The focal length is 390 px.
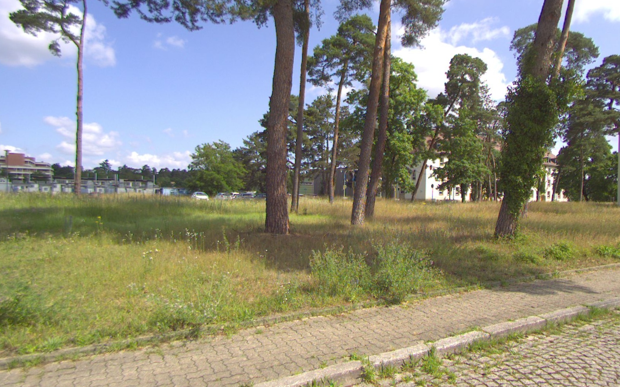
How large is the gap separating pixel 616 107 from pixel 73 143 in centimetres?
5903

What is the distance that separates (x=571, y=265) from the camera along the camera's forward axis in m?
7.75

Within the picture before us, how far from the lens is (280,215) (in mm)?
11072

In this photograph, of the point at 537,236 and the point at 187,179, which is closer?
the point at 537,236

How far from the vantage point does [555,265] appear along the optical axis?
298 inches

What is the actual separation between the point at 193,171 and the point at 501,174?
70.4m

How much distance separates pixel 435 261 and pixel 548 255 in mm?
3188

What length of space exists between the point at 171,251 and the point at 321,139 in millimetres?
67166

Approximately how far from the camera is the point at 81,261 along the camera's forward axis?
7.22 m

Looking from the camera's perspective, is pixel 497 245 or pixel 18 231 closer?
pixel 497 245

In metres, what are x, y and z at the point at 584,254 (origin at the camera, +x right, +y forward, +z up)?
(6.50, 8.85, -1.38)

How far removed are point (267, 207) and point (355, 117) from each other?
136 feet

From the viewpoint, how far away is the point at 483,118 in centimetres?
6834

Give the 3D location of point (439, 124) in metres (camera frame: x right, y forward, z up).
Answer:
(16.83, 49.62, 8.67)

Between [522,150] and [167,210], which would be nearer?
[522,150]

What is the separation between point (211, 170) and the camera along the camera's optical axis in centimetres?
6452

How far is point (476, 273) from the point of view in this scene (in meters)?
6.70

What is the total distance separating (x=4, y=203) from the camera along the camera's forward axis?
20.4 metres

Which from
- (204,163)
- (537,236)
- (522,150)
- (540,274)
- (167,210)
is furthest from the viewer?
(204,163)

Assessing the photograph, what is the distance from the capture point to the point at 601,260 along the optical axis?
8.47m

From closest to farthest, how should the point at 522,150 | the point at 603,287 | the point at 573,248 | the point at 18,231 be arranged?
the point at 603,287, the point at 573,248, the point at 522,150, the point at 18,231

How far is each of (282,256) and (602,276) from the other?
616 cm

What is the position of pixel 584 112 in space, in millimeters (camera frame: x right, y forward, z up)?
(33933, 46227, 9579)
